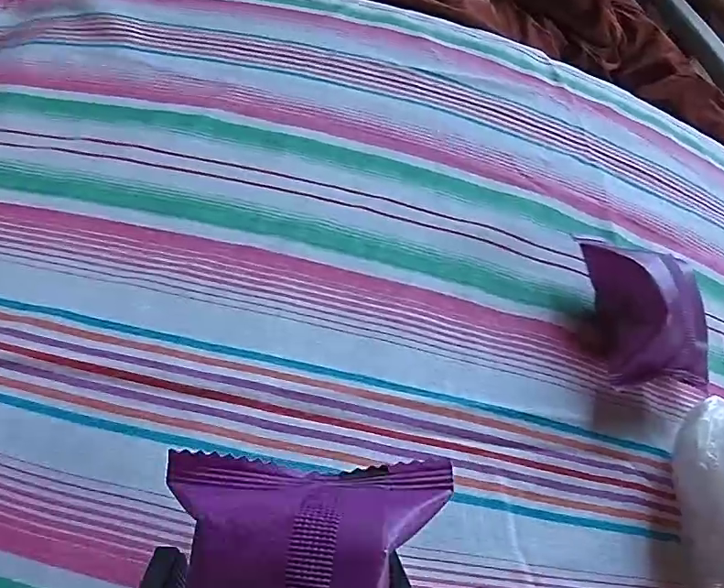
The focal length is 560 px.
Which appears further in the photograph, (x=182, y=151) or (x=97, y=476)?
(x=182, y=151)

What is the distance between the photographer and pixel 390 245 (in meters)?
0.20

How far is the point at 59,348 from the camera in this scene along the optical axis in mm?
143

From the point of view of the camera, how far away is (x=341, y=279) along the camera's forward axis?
0.18 m

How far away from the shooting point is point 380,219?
204mm

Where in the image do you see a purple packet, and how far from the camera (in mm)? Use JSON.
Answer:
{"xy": [295, 570], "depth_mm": 85}

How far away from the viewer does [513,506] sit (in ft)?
0.50

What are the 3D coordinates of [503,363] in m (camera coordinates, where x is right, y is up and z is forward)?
(0.047, -0.021, 0.181)

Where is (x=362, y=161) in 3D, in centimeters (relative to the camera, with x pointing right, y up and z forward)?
(0.1, 5.3, 22.2)

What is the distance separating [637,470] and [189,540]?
0.15 metres

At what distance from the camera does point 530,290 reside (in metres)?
0.20

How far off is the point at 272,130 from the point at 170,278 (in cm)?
8.5

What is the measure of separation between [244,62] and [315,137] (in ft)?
0.20

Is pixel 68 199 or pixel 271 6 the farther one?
pixel 271 6

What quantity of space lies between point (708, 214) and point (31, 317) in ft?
1.10

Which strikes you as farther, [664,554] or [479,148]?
[479,148]

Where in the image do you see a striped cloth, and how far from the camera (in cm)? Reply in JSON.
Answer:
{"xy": [193, 250], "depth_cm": 17.5}

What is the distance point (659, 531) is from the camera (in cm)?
16.0

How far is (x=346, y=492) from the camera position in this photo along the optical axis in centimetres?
9.8
